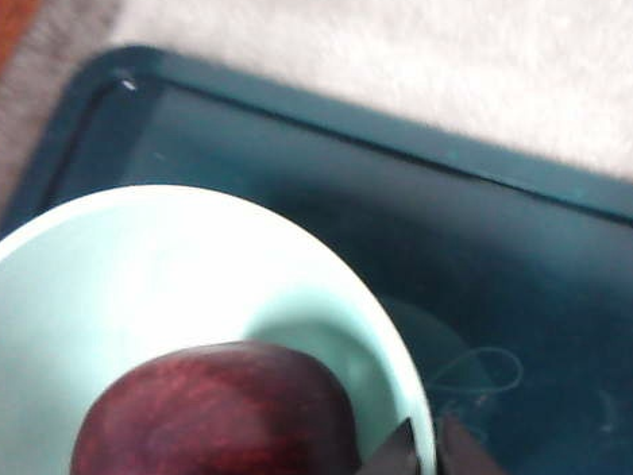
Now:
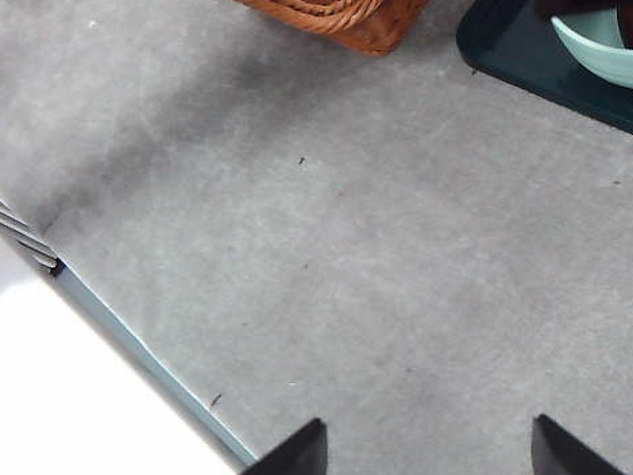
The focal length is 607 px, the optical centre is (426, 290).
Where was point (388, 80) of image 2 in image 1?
out of view
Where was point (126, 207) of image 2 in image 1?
out of view
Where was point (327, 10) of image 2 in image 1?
out of view
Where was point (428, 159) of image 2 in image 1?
out of view
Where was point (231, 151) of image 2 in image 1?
out of view
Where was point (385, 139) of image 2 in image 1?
out of view
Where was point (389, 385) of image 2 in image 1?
out of view
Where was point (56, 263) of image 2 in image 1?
out of view
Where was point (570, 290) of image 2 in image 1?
out of view
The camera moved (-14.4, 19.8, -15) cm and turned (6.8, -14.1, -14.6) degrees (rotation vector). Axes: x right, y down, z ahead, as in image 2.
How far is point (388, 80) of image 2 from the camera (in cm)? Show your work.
In image 1: out of view, so can't triangulate
Depth by eye ≈ 39.3 cm
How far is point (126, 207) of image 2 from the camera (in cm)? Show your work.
In image 1: out of view, so can't triangulate
Depth by eye ≈ 43.2 cm
